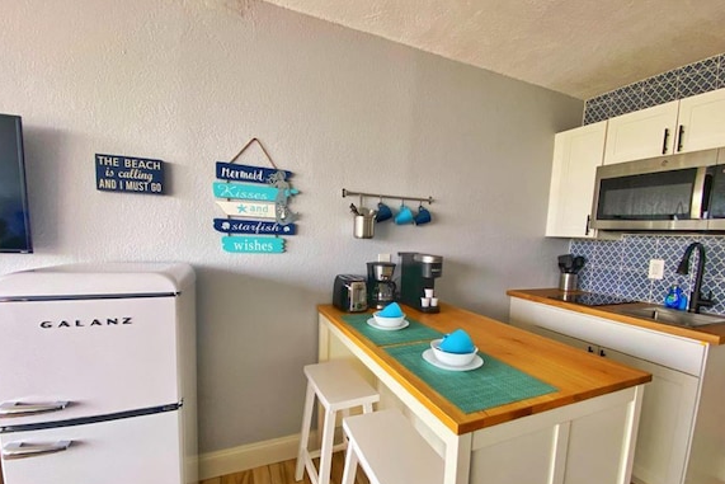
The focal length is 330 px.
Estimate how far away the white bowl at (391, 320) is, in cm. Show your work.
Edges: (373, 318), (405, 321)
True span: about 14.8 cm
Apparent span = sqrt((405 - 373)^2 + (321 - 318)^2) = 32 px
Depth = focal length * true span / apparent span = 330 * 14.8 / 32 = 152.6 cm
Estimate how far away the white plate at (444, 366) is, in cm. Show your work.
Edges: (421, 357), (482, 365)
True span: about 20.6 cm
Apparent span = sqrt((482 - 421)^2 + (365 - 357)^2) = 62 px
Depth = focal length * true span / apparent span = 330 * 20.6 / 62 = 109.6 cm
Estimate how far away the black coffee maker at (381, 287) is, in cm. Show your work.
Edges: (381, 261), (380, 308)
True span: about 26.5 cm
Apparent span = sqrt((381 - 380)^2 + (308 - 261)^2) = 47 px
Depth = focal length * true span / apparent span = 330 * 26.5 / 47 = 186.1 cm
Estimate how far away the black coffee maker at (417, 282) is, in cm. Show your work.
Edges: (420, 252), (420, 311)
True span: about 33.0 cm
Apparent span = 311 - 252 = 59 px
Depth = focal length * true span / apparent span = 330 * 33.0 / 59 = 184.6 cm
